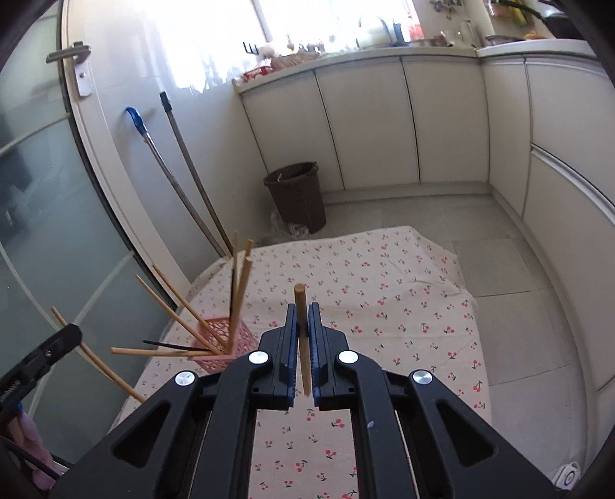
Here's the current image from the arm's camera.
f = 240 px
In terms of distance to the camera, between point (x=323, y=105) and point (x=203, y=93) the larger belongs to point (x=323, y=105).
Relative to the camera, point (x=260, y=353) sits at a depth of 8.0 cm.
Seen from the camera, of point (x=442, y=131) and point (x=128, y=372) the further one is point (x=442, y=131).
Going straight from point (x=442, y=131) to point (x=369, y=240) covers 81.2 cm.
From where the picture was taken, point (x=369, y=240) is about 53.2 cm away.
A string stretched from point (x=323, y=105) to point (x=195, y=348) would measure 109.6 cm.
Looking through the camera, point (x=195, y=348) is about 28.8 cm away.
